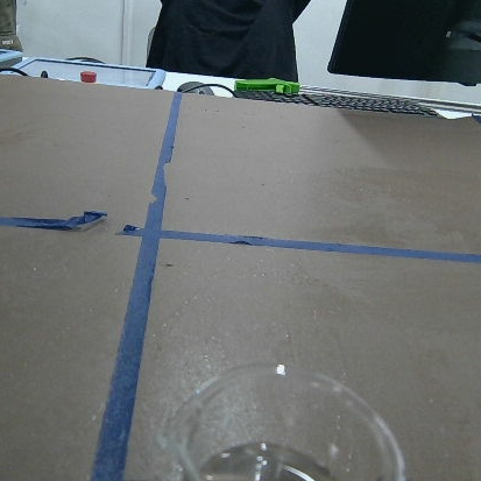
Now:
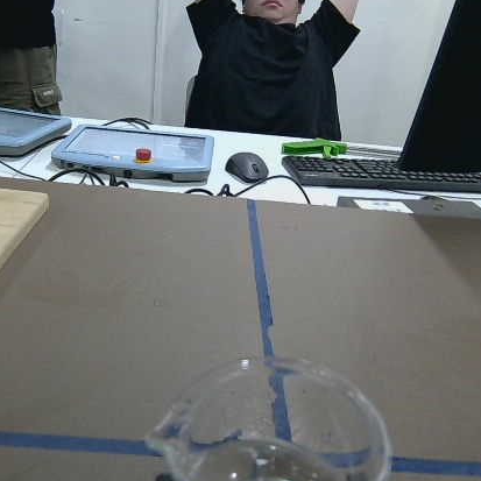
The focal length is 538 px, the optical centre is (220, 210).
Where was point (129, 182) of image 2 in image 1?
hidden
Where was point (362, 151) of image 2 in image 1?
[315, 91]
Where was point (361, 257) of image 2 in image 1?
[276, 130]
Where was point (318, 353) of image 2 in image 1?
[209, 179]
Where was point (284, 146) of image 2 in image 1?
[237, 83]
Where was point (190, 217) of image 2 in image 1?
[112, 99]
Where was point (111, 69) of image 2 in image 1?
[78, 33]
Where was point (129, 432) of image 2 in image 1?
[0, 213]
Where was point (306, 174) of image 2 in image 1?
hidden
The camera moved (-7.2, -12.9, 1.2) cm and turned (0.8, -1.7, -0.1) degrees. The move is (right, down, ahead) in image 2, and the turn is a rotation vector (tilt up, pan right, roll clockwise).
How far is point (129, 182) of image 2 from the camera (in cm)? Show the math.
Match in image 1: hidden, so can't triangulate
Estimated depth ≈ 96.4 cm
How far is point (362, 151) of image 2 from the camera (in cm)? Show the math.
Match in image 1: (315, 91)
Lens distortion: small
Corrected for the turn = (315, 91) rotated by (-0.8, 1.7, 0.1) degrees = (331, 98)
Parallax in y = 98 - 151 = -53 px
Pixels from centre = 98 - 210 = -112 px
Depth = (focal length * move down - pixels from centre * move ahead) / parallax = (538 * (-12.9) - (-112) * 1.2) / (-53) = (-6940.2 - (-134.4)) / (-53) = -6805.8 / (-53) = 128.4 cm
